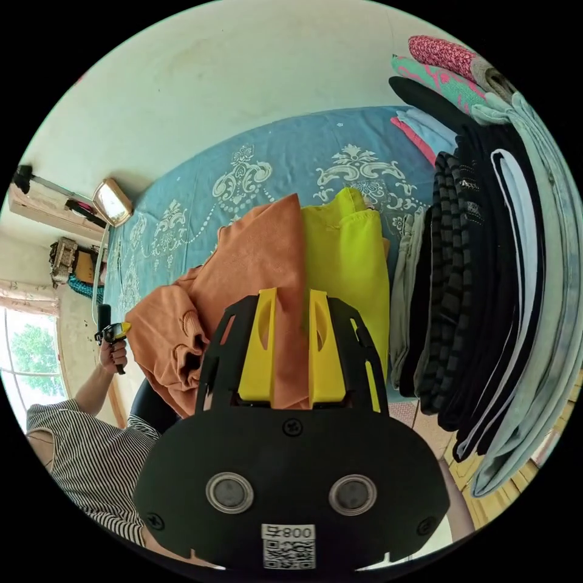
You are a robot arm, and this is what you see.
<question>What's the depth of pixel (355,167) in this frame in meters? Digits only.</question>
<answer>0.380</answer>
<question>What's the depth of pixel (272,181) in this frame in meters? Digits only.</question>
<answer>0.456</answer>
<question>What's the depth of pixel (282,184) in this frame in meters? Digits only.</question>
<answer>0.445</answer>
<question>What's the depth of pixel (399,175) in this frame in meters? Digits only.</question>
<answer>0.337</answer>
<question>What's the depth of pixel (340,149) in this frame in meters? Digits only.</question>
<answer>0.400</answer>
<question>What's the depth of pixel (268,195) in this frame in meters? Digits only.</question>
<answer>0.454</answer>
<question>From this vantage point, how far off is pixel (276,177) in meters? Digits only.</question>
<answer>0.455</answer>
